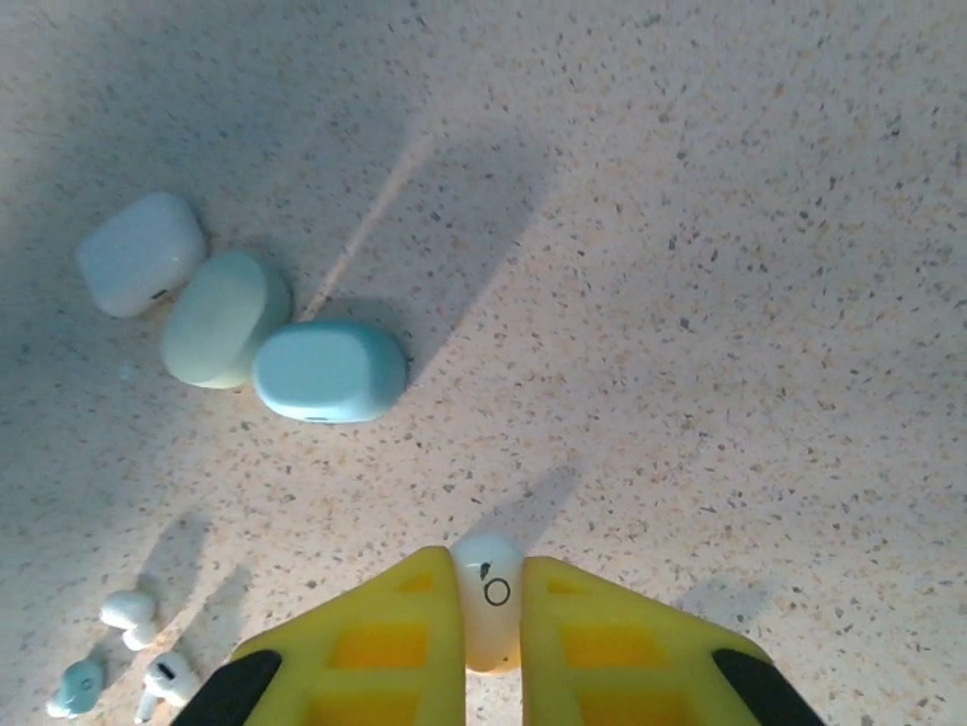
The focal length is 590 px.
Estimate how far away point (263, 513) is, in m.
0.252
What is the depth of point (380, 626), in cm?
7.1
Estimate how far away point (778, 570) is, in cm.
20.3
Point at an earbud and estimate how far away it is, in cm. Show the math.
Location: (129, 608)
Edges: (111, 595), (153, 636)
Size in pixels = √((153 − 111)² + (636 − 595)²) = 59 px
Physical size ≈ 2.5 cm
Distance = focal length × physical size ÷ size in pixels = 590 × 2.5 ÷ 59 = 25.0 cm
